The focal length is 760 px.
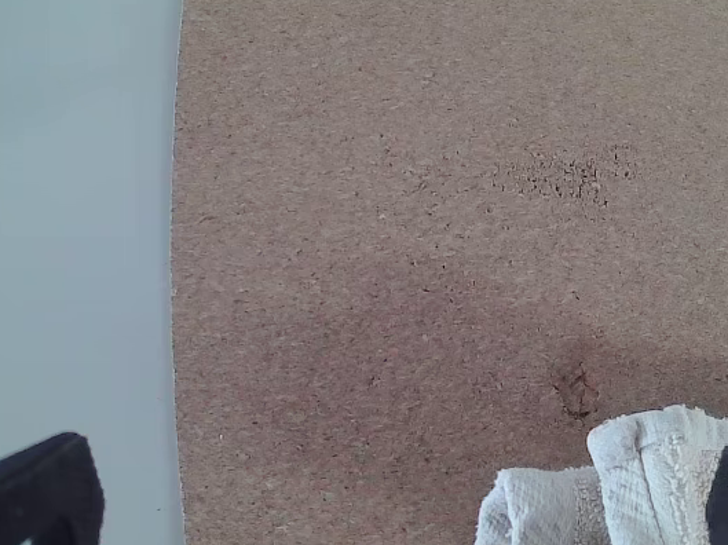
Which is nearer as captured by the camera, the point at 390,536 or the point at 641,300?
the point at 390,536

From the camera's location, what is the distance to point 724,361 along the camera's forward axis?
0.738 feet

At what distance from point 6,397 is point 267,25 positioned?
0.153 meters

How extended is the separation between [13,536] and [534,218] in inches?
7.61

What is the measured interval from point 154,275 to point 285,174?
0.170ft

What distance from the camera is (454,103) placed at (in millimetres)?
243

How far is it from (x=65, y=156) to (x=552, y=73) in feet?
0.556

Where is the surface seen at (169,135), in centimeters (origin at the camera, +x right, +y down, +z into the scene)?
(-6.4, -4.5, 24.0)

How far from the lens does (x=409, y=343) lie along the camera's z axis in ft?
0.731

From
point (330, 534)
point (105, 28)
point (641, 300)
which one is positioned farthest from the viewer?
point (105, 28)

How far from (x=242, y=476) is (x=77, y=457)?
0.128 meters

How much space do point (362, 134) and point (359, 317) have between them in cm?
5.9

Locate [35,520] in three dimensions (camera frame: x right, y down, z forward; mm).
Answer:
(-39, 28, 76)

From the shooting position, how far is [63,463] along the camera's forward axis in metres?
0.085

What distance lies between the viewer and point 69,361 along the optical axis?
0.220 m

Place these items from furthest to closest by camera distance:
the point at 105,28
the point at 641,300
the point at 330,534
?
the point at 105,28
the point at 641,300
the point at 330,534

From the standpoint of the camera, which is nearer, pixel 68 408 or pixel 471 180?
pixel 68 408

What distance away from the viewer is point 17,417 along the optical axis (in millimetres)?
214

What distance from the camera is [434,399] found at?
0.219m

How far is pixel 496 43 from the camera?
0.822 ft

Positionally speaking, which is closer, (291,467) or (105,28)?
(291,467)

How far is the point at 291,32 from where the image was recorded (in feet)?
0.817

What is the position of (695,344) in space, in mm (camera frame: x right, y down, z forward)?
(107, 23, 226)
